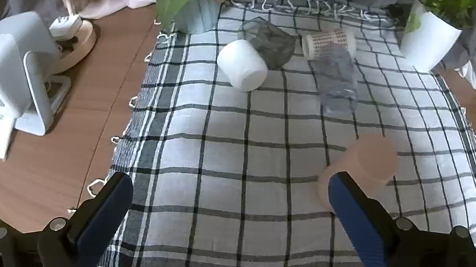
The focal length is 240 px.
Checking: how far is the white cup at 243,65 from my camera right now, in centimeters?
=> 36.4 centimeters.
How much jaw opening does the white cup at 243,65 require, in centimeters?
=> 6.2 centimeters.
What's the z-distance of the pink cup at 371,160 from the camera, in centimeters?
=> 21.0 centimeters.
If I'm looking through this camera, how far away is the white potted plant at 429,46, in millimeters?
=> 396 millimeters.
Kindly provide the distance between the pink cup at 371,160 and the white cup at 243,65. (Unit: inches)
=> 9.0 inches.
